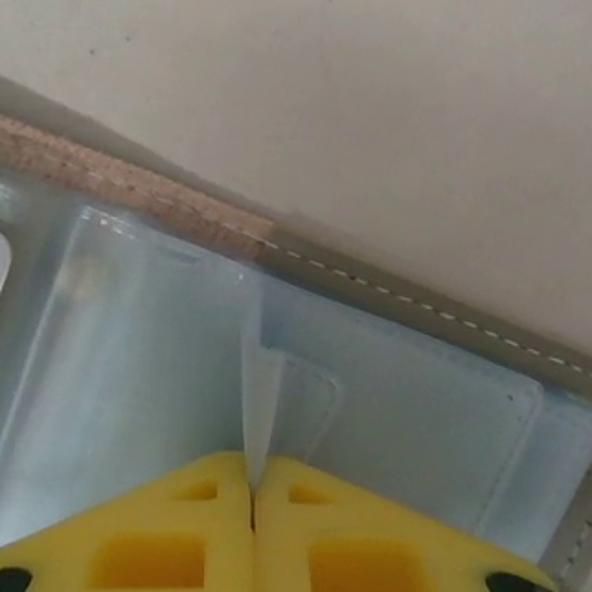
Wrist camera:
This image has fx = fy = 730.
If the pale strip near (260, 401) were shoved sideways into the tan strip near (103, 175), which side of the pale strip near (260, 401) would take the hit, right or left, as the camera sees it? Left
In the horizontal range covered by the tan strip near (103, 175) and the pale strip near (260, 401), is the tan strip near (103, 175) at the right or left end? Left
